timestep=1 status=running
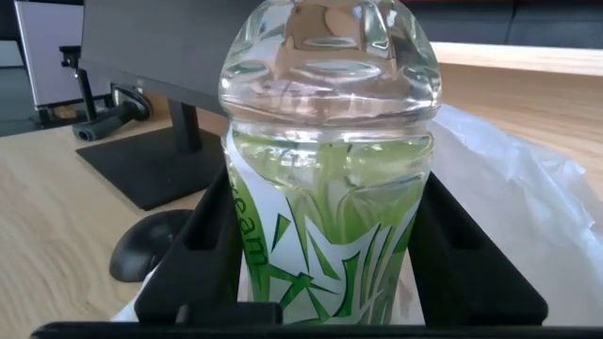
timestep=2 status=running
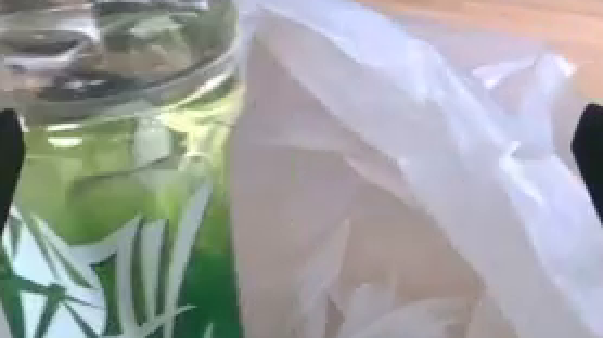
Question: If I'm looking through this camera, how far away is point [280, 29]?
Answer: 215 millimeters

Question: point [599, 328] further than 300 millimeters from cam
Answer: no

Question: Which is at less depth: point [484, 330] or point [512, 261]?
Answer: point [512, 261]

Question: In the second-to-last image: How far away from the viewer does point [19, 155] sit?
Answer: 413 millimeters

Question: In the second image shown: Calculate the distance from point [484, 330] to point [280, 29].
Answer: 121 millimeters

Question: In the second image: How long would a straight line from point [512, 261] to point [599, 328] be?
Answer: 28 millimeters

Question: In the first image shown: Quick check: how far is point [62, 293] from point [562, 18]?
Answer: 2018 millimeters

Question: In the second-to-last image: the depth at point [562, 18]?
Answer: 1434 millimeters

